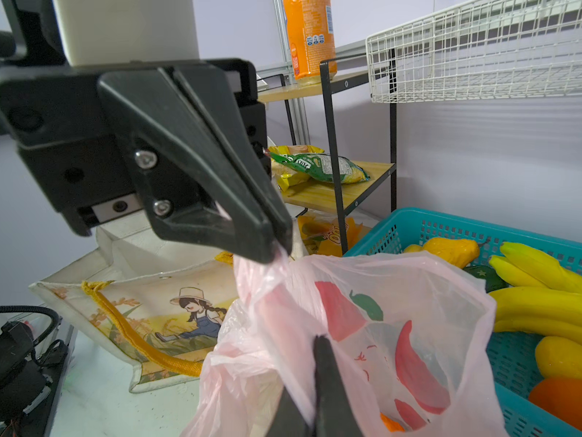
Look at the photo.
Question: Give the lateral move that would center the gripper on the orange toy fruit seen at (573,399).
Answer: right: 0.246 m

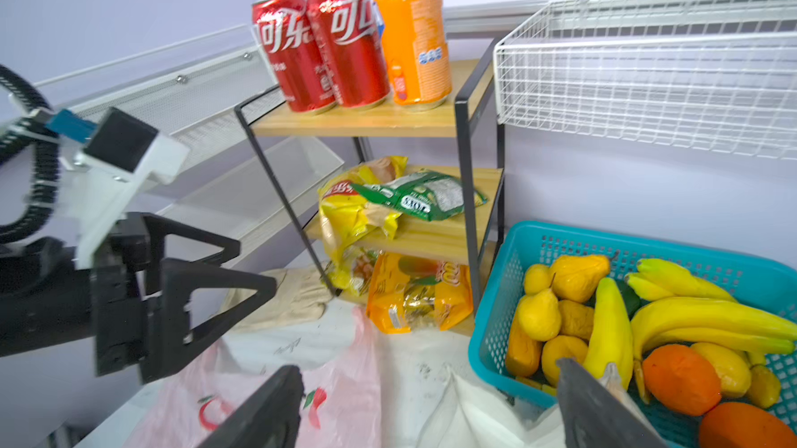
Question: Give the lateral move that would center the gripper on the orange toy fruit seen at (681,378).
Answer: right: 0.291 m

